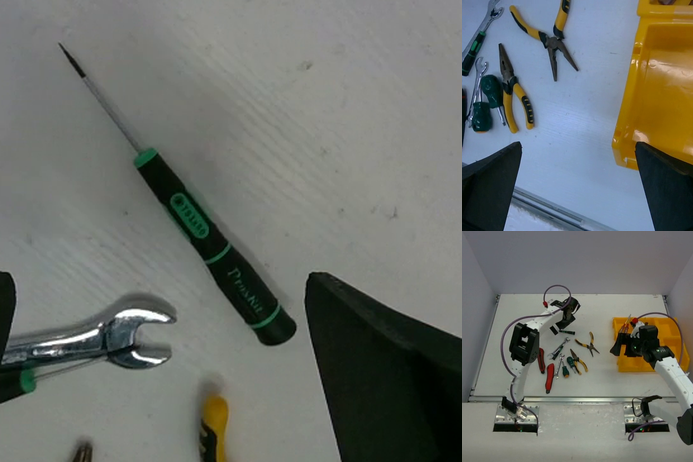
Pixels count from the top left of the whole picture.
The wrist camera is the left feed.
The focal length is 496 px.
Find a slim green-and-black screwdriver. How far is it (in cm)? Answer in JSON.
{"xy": [205, 246], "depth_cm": 19.7}
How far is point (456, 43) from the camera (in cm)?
19.2
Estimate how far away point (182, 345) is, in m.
0.221
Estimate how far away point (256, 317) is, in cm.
20.5
